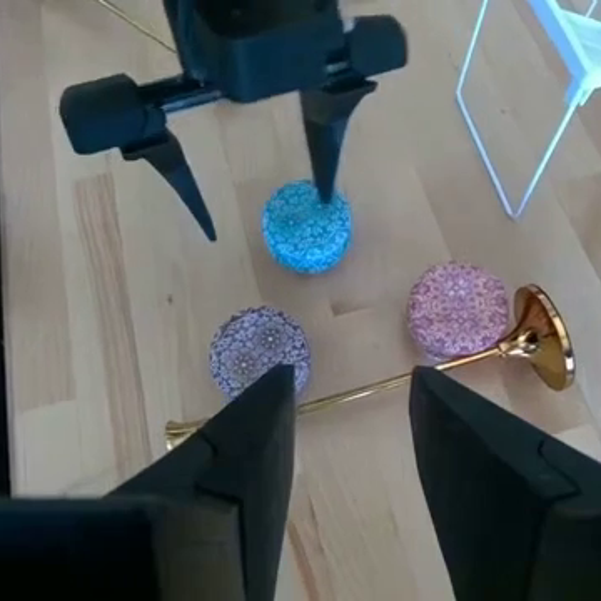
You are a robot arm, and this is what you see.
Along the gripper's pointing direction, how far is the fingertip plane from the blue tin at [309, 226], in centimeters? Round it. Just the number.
27
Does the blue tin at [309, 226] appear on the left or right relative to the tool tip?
left
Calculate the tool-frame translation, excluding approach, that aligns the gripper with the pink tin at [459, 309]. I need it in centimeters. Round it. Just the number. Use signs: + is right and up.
[+8, -7]
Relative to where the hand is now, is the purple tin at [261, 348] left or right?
left
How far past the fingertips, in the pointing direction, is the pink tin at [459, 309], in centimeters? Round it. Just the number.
22
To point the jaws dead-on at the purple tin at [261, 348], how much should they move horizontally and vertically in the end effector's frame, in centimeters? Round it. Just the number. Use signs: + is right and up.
[-4, -9]
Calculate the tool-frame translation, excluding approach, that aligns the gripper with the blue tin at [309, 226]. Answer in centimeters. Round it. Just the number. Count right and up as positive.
[-1, -3]
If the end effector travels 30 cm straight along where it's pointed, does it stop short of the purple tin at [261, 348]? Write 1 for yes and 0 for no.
0
